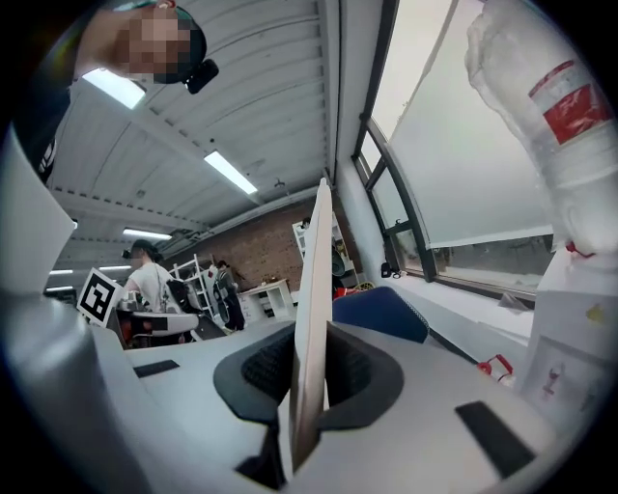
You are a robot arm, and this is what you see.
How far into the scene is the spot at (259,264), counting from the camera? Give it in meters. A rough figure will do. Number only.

3.8

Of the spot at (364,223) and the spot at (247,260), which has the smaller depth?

spot at (364,223)

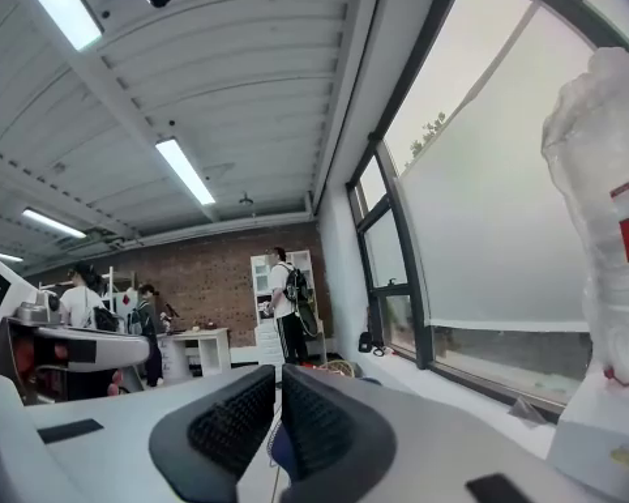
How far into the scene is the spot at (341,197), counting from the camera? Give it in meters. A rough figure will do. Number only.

2.9

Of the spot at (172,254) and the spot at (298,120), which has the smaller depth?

spot at (298,120)

